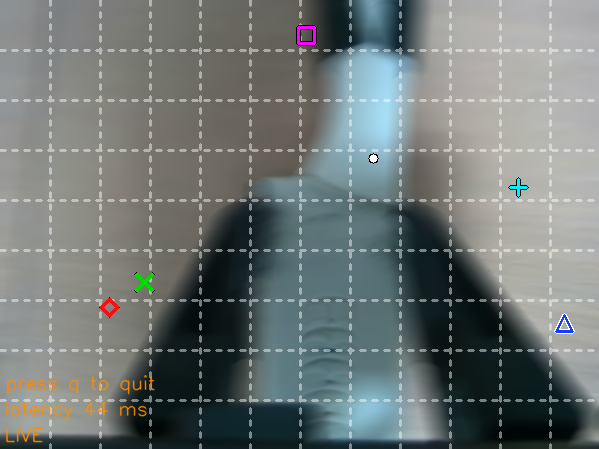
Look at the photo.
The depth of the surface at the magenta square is 15.9 centimeters.
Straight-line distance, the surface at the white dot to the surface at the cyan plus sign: 7.6 centimeters.
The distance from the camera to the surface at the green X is 15.3 centimeters.
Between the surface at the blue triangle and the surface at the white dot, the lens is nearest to the surface at the white dot.
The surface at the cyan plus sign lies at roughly 16.1 centimeters from the camera.
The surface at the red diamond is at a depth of 15.1 centimeters.
